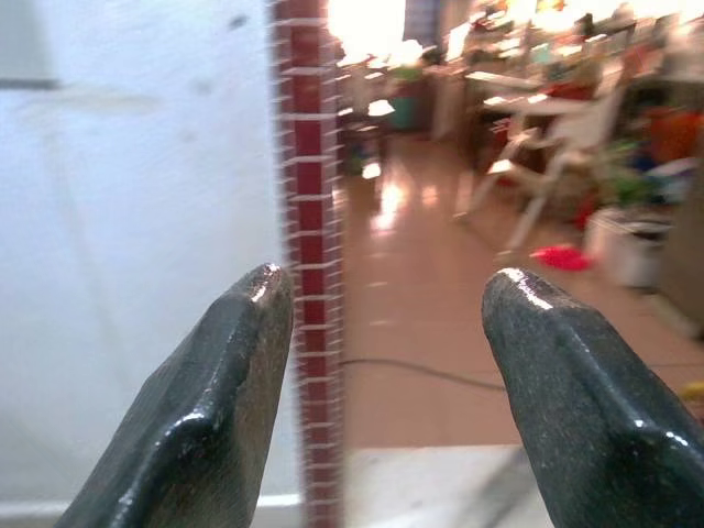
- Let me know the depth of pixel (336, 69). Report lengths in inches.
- Roughly 20.1 inches.
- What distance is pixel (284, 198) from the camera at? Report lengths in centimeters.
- Roughly 58.2 centimeters.
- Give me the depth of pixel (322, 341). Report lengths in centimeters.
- Roughly 66.2 centimeters.
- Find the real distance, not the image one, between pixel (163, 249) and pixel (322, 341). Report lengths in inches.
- Roughly 10.3 inches.
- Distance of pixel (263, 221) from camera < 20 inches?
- No.
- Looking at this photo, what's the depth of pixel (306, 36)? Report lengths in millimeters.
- Roughly 497 millimeters.
